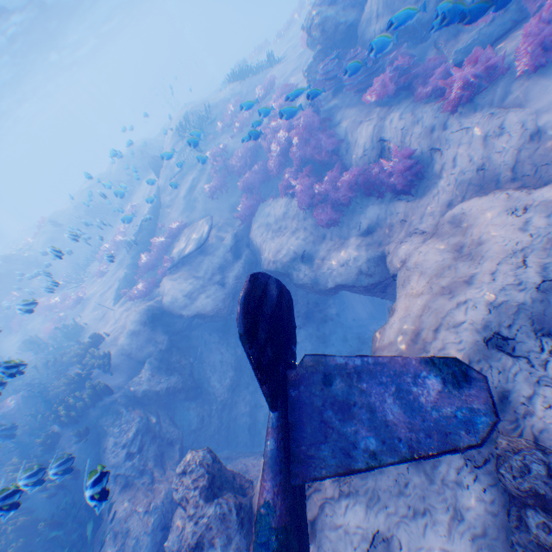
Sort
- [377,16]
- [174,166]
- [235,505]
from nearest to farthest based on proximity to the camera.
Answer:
[235,505] < [377,16] < [174,166]

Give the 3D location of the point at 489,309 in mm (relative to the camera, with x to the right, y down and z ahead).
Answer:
(3477, 541, 4496)

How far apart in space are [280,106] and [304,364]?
1320 centimetres

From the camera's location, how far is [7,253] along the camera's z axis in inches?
981

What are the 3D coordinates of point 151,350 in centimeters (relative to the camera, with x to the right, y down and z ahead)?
(-499, 299, 1105)

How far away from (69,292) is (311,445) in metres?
21.7

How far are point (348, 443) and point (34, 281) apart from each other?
26884 millimetres

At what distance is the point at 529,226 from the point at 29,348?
66.8ft

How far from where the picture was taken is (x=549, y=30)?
5.66m

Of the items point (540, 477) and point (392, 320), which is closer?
point (540, 477)

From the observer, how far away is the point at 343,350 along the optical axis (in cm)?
1792

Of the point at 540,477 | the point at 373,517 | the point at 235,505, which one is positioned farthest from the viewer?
the point at 235,505

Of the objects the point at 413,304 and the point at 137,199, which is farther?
the point at 137,199

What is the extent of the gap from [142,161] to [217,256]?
57.6ft

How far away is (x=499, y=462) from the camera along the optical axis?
331cm

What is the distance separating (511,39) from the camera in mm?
7016

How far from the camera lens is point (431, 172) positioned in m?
7.81

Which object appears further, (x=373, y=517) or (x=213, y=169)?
(x=213, y=169)

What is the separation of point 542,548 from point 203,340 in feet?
38.5

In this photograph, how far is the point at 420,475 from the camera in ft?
12.9

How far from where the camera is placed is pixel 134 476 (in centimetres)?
758

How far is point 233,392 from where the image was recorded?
12.4 metres

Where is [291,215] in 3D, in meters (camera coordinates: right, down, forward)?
(0.67, -2.56, 11.62)
